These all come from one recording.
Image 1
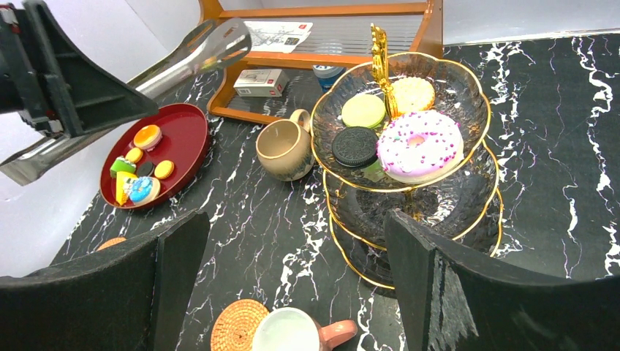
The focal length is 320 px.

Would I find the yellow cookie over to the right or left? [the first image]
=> left
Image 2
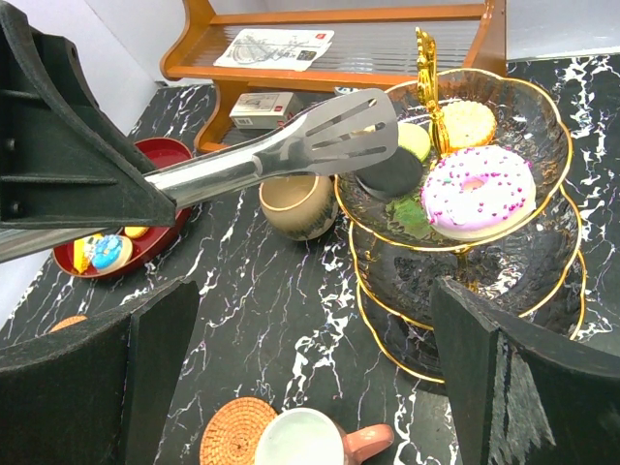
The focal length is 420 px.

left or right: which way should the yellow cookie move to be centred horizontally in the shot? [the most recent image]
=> left
